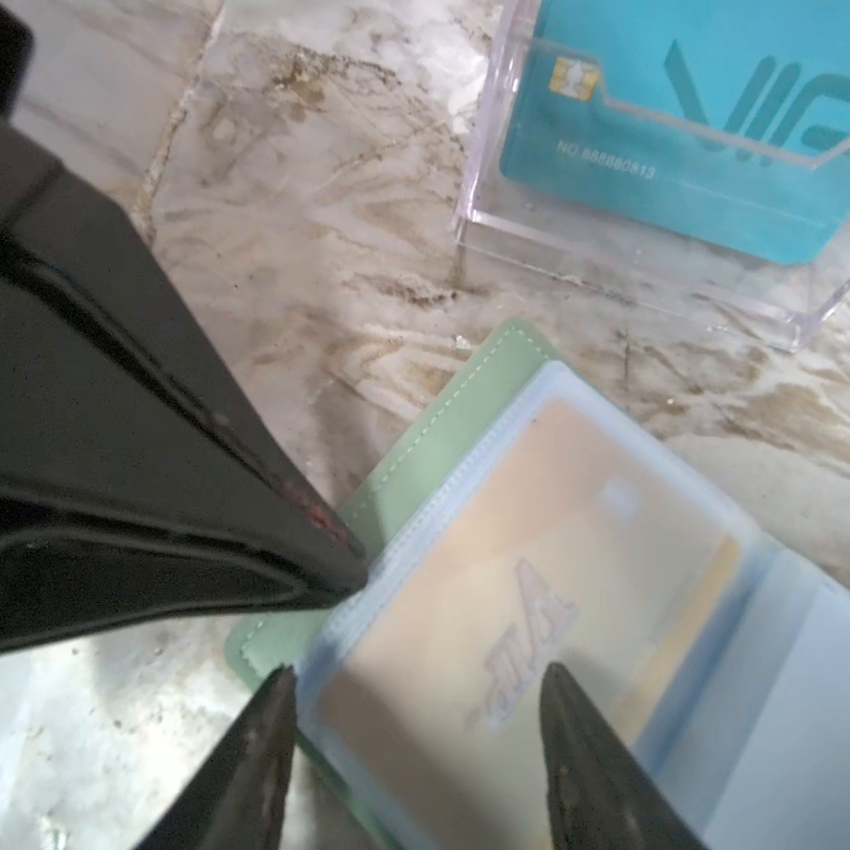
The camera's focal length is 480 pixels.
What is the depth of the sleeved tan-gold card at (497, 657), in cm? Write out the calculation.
Actual span ≈ 9.7 cm
Endpoints: (374, 808), (668, 452)
Span in pixels = √((668 - 374)² + (808 - 452)²) = 462 px
Depth = focal length × actual span / span in pixels = 480 × 9.7 / 462 = 10.1 cm
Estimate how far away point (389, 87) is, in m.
0.160
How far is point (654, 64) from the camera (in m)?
0.113
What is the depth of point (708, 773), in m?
0.095
